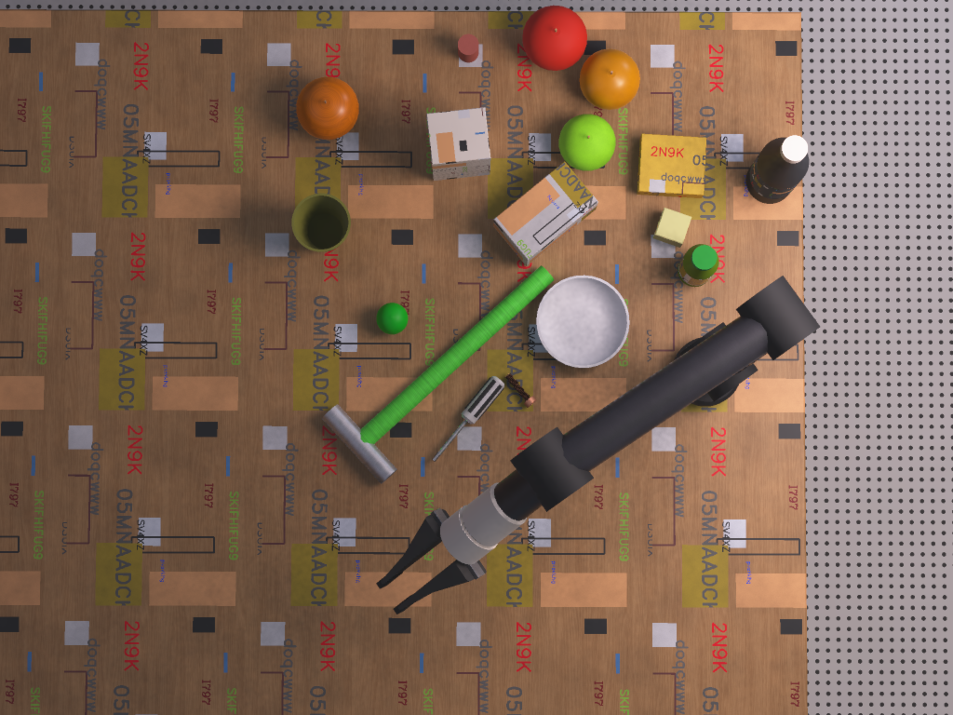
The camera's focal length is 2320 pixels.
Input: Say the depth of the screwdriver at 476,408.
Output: approximately 9.4 ft
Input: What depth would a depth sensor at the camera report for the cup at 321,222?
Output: approximately 9.6 ft
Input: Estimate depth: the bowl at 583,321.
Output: approximately 9.5 ft
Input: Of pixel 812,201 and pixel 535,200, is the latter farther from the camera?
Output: nope
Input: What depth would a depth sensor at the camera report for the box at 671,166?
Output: approximately 9.5 ft
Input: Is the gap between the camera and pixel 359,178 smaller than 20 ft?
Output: yep
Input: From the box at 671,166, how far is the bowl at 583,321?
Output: approximately 0.7 ft
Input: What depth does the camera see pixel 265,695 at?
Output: approximately 9.4 ft
